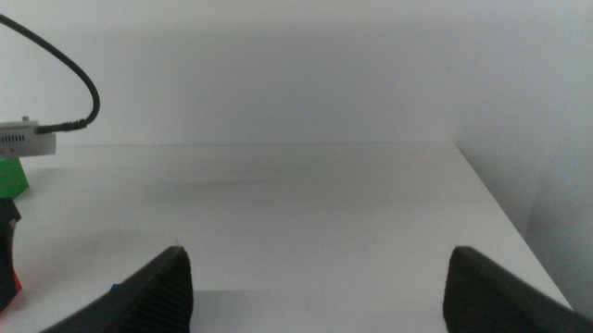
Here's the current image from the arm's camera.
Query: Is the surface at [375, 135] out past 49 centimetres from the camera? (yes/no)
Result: Yes
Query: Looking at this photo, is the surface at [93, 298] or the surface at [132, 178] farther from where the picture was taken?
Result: surface at [132, 178]
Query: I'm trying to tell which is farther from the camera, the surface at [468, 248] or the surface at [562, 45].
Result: surface at [562, 45]
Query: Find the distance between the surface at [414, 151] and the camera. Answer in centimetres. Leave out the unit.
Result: 64.7
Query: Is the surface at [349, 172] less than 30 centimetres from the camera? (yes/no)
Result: No
